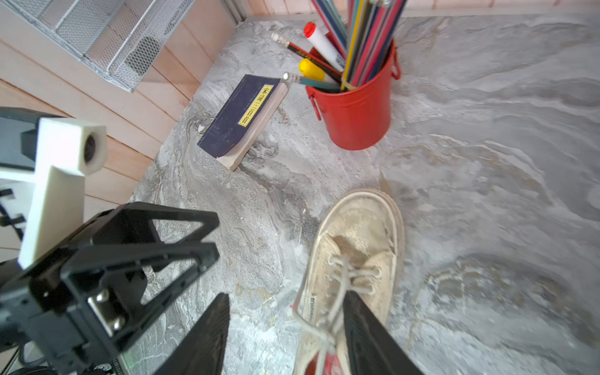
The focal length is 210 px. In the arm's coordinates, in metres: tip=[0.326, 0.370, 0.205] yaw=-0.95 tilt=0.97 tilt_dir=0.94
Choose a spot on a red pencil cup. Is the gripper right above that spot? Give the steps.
Red pencil cup: pixel (357, 111)
Spot straight below the gripper: (354, 295)
Error right in the picture ≈ 0.037 m
Error up in the picture ≈ 0.181 m
Picture right, in the arm's axes = (cos(yaw), sin(yaw)) = (cos(-0.95), sin(-0.95)) = (0.582, -0.813)
Picture up, in the arm's axes = (-sin(yaw), cos(yaw)) = (0.813, 0.582)
Move = error right × picture right + error up × picture up = 0.037 × (0.582, -0.813) + 0.181 × (0.813, 0.582) = (0.169, 0.075) m
Goal = tip + move = (0.326, 0.370) + (0.169, 0.075) = (0.495, 0.445) m
Length of the move = √(0.169² + 0.075²) = 0.185 m
Lined up (within 0.02 m)? 0.185 ≥ 0.02, so no
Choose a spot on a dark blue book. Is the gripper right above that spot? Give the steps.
Dark blue book: pixel (244, 104)
Spot straight below the gripper: (354, 295)
Error right in the picture ≈ -0.178 m
Error up in the picture ≈ 0.327 m
Picture right, in the arm's axes = (cos(yaw), sin(yaw)) = (cos(-0.95), sin(-0.95)) = (0.582, -0.813)
Picture up, in the arm's axes = (-sin(yaw), cos(yaw)) = (0.813, 0.582)
Move = error right × picture right + error up × picture up = -0.178 × (0.582, -0.813) + 0.327 × (0.813, 0.582) = (0.162, 0.335) m
Goal = tip + move = (0.326, 0.370) + (0.162, 0.335) = (0.488, 0.705) m
Length of the move = √(0.162² + 0.335²) = 0.372 m
Lined up (within 0.02 m)? 0.372 ≥ 0.02, so no
